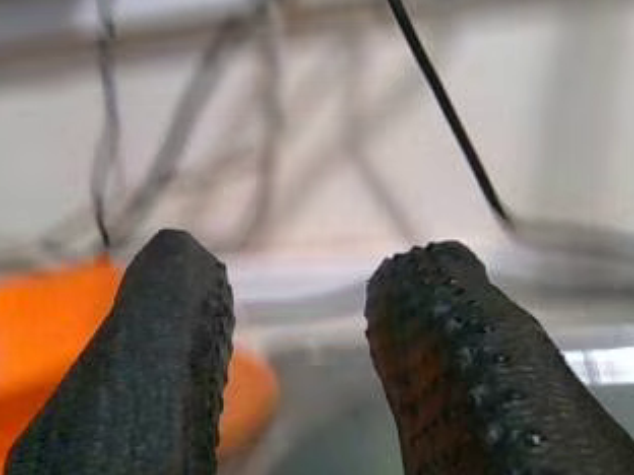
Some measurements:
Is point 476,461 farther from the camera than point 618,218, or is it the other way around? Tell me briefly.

Between point 476,461 and point 618,218, the object deeper in the scene is point 618,218.

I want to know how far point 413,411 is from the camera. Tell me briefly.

In camera coordinates, point 413,411 has a depth of 87 mm.

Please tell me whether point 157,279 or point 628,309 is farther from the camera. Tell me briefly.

Of point 157,279 and point 628,309, the one sitting further away is point 628,309.

